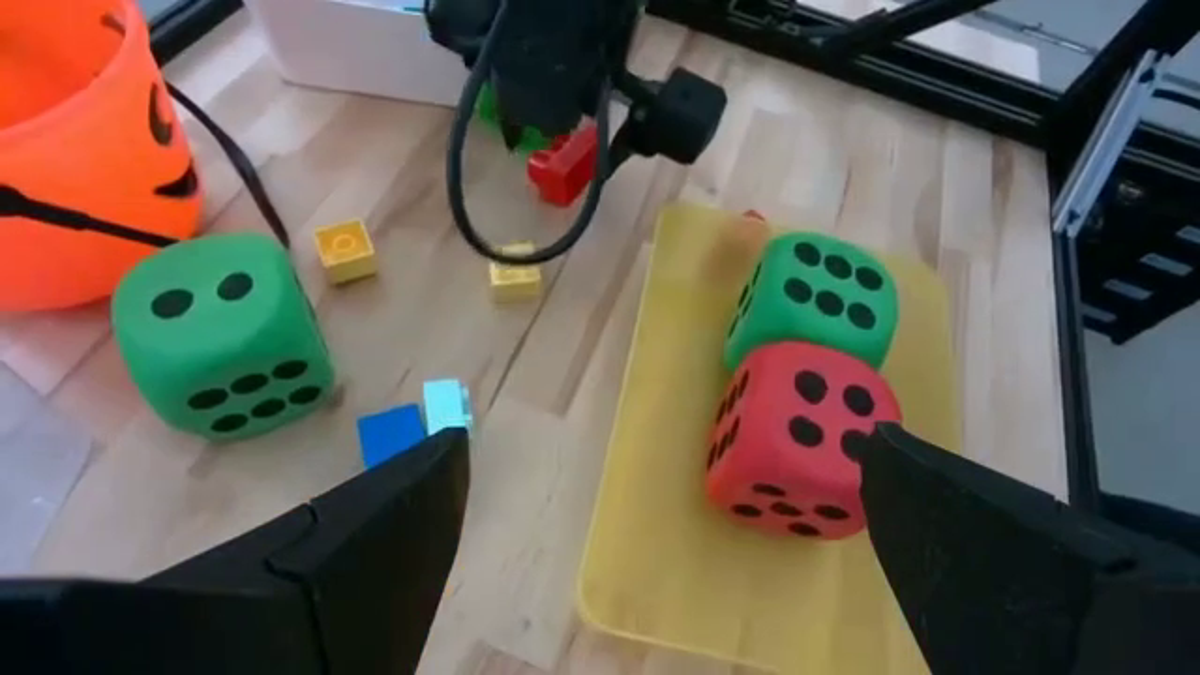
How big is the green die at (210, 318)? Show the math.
Physical size ~ 10.5 cm
Opposite edges: (179, 244), (259, 432)
Size in pixels = sqrt((259 - 179)**2 + (432 - 244)**2) = 204 px
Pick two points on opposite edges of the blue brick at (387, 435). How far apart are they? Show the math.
Physical size ~ 3.2 cm
Opposite edges: (361, 443), (422, 427)
Size in pixels = sqrt((422 - 361)**2 + (443 - 427)**2) = 63 px
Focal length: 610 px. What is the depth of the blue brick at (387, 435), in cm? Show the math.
Distance = focal length * physical size / size in pixels = 610 * 3.2 / 63 = 31.0 cm
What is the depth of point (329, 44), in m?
0.440
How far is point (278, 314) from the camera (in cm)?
29.0
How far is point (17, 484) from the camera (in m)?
0.309
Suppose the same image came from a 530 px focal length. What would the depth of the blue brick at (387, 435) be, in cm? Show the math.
Distance = focal length * physical size / size in pixels = 530 * 3.2 / 63 = 26.9 cm
